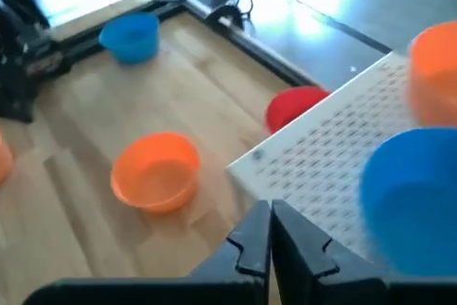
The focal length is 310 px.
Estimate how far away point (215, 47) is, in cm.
62.9
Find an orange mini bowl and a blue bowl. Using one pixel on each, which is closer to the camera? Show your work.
Orange mini bowl: pixel (156, 167), depth ≈ 45.4 cm
Blue bowl: pixel (129, 36), depth ≈ 65.3 cm
Depths: 45.4 < 65.3
Closer: orange mini bowl
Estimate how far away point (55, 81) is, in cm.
61.0
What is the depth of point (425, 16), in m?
2.09
